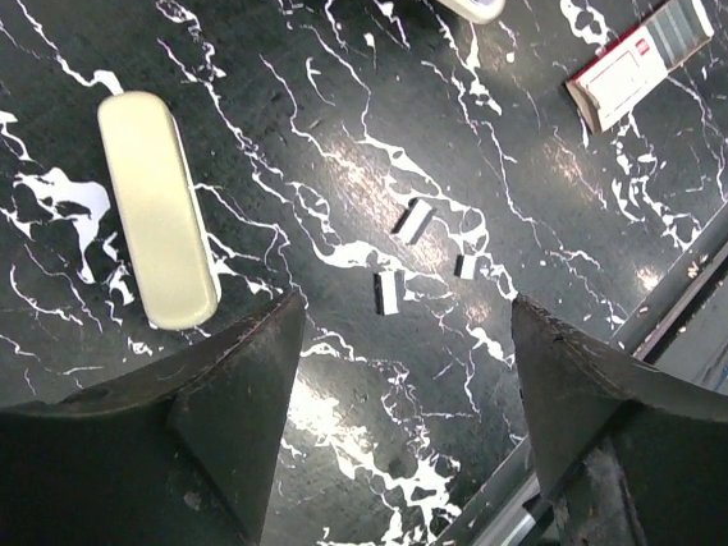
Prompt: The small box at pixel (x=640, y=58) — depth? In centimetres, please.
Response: Roughly 33.0 centimetres from the viewpoint.

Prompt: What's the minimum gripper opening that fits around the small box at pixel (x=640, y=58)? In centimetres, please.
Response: That'd be about 4.1 centimetres.

